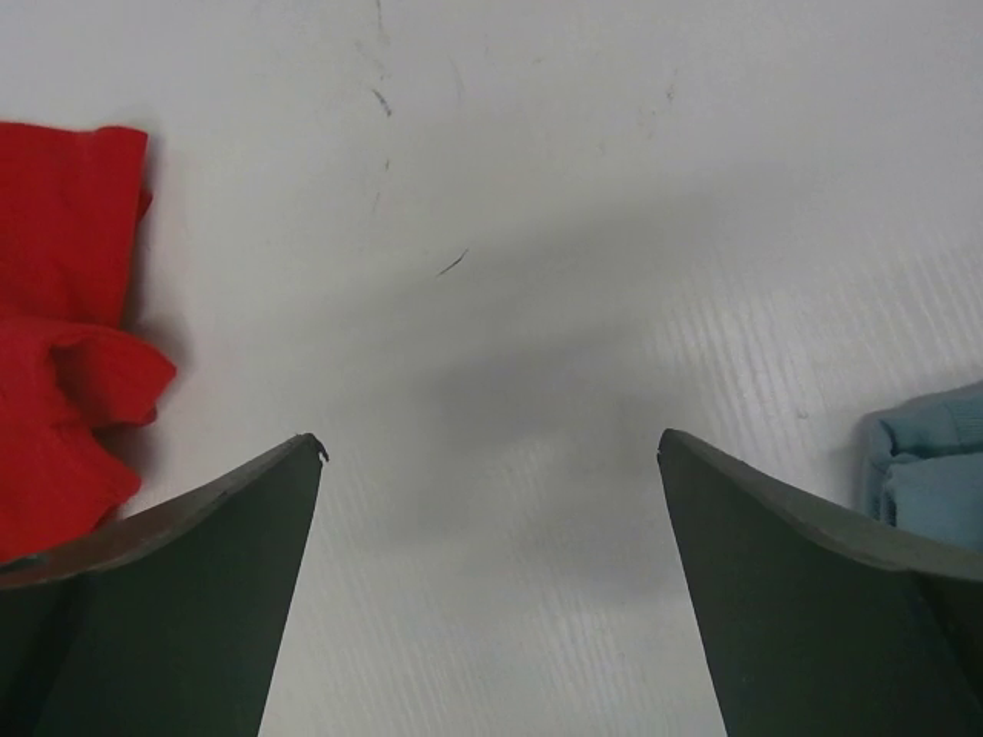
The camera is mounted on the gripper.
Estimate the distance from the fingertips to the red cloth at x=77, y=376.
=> 6.5in
